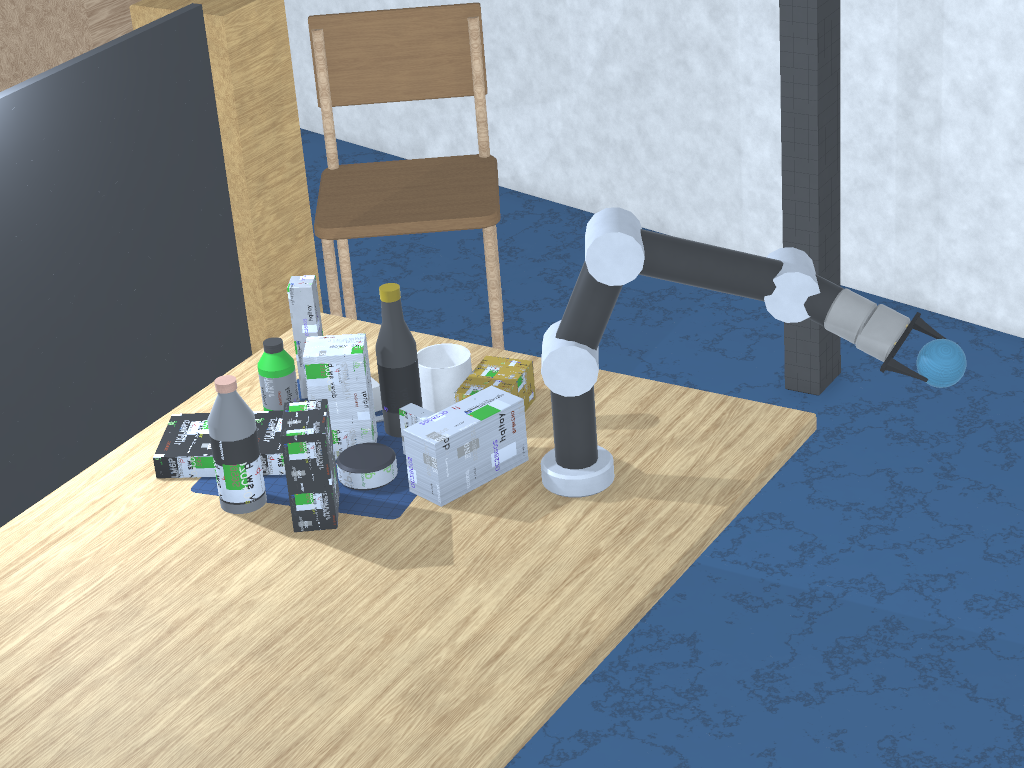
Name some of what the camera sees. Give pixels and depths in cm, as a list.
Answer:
- box (342, 386): 302.4 cm
- bottle (396, 360): 306.7 cm

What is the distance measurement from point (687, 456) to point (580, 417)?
204 mm

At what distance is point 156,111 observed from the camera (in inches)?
131.79

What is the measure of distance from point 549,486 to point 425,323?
102.49 inches

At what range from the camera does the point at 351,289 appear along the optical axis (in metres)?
5.432

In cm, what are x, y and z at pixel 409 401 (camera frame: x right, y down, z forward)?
(-15.1, 2.6, 310.1)

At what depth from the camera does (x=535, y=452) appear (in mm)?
3056

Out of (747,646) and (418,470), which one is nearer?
(418,470)

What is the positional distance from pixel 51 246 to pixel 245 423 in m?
0.513

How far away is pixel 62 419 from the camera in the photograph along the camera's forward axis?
3290 millimetres

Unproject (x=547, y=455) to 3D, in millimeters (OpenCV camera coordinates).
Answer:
(50, 101, 2974)

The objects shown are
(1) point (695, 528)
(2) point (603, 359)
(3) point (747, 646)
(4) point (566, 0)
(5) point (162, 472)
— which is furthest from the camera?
(4) point (566, 0)

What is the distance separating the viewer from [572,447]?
9.570 feet

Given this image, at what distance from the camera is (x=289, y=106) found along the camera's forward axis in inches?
206.93

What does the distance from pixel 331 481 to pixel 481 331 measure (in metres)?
2.597

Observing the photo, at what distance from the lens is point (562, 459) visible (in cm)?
293.4

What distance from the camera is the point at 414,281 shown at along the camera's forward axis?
575.6cm

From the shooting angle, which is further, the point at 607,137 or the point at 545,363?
the point at 607,137
